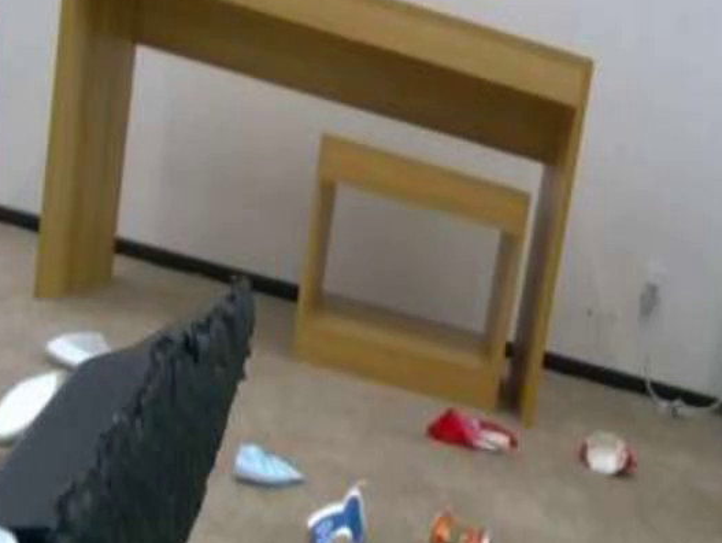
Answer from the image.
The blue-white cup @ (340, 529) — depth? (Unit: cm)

98.4cm

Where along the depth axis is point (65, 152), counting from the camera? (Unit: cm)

183.7cm

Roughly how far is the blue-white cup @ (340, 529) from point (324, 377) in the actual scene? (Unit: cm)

78.3cm

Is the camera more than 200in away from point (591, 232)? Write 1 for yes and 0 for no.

0

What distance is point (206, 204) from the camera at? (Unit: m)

2.422m

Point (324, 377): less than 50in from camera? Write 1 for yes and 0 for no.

0

